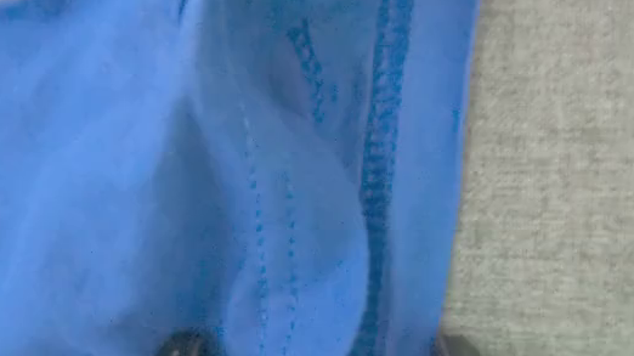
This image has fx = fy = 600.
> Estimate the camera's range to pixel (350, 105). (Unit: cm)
11.1
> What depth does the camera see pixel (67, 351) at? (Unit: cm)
10.6
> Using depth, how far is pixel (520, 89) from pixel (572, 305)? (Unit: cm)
3.8
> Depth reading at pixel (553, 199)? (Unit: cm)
10.0
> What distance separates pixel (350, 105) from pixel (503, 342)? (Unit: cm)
4.9
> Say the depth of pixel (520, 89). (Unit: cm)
10.8
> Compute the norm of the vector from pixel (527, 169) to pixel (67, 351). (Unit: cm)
8.8
